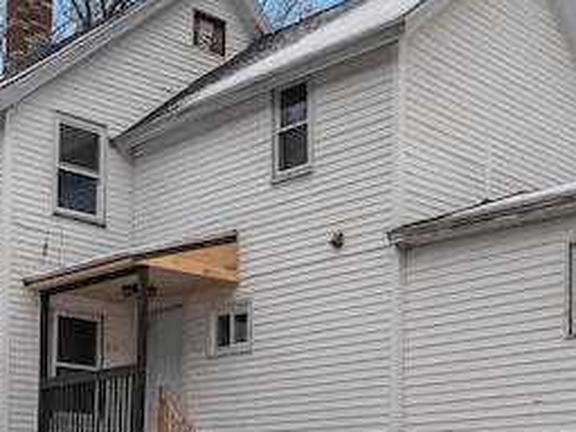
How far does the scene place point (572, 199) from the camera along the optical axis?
34.6 ft

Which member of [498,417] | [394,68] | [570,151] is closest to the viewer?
[498,417]

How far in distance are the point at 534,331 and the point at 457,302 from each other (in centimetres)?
105

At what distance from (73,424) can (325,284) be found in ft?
12.1

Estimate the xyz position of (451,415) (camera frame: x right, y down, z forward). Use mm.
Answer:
(1602, 1964, 11543)

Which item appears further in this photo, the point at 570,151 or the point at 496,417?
the point at 570,151

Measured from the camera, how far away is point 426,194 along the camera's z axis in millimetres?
12996

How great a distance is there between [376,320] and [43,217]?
5.38 meters

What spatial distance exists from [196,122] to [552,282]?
20.7 ft

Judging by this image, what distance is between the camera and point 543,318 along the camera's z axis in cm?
1085

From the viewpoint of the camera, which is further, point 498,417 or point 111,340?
point 111,340

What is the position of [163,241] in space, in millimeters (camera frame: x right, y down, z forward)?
(-1613, 347, 15837)

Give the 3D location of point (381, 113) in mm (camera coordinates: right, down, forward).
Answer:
(1033, -1128, 13164)

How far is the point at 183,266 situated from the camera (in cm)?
1387

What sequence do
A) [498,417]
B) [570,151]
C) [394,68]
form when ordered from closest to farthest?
1. [498,417]
2. [394,68]
3. [570,151]

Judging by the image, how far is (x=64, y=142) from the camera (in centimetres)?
1629

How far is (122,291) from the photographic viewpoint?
15.6 m

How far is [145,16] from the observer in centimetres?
1759

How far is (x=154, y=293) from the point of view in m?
15.4

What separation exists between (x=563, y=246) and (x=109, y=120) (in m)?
7.95

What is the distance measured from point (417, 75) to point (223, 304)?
366 centimetres

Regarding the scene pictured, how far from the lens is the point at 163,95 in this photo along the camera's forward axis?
1768 centimetres

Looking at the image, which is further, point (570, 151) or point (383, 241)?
point (570, 151)
